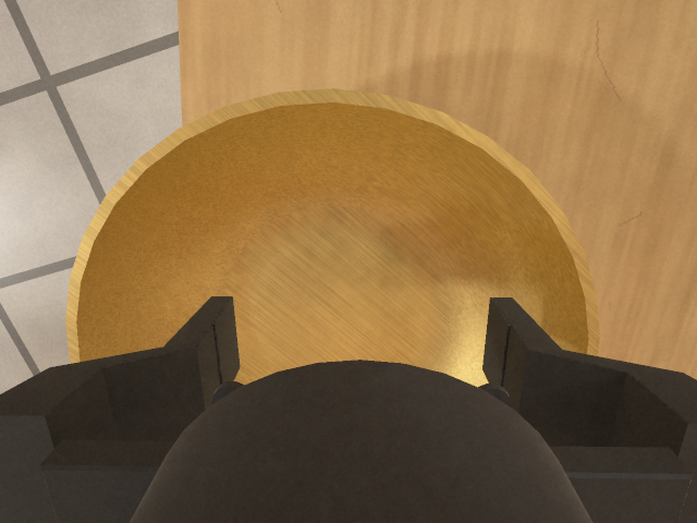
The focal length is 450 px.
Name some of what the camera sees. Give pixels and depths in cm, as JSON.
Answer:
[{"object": "bowl", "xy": [329, 240], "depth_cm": 15.0}]

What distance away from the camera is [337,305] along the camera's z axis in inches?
6.22

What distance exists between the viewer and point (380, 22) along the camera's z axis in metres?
0.13

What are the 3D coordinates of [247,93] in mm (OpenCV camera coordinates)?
(-32, -53, 140)

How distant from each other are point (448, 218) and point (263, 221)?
0.06 meters

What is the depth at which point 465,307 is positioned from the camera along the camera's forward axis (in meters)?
0.15

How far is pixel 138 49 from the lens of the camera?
0.452ft

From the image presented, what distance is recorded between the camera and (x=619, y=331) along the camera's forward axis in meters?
0.16

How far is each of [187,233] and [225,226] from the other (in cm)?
1.2

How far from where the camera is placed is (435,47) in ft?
0.44

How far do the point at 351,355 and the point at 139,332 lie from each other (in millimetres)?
72

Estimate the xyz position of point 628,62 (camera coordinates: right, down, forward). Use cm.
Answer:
(8.5, -6.0, 13.5)

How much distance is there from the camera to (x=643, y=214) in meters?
0.15

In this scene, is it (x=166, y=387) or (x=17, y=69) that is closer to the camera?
(x=166, y=387)

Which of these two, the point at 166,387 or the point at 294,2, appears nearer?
the point at 166,387

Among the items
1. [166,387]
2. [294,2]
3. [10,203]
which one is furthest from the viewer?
[10,203]

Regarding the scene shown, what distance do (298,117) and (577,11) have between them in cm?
9.0

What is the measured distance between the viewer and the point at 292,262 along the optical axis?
153mm
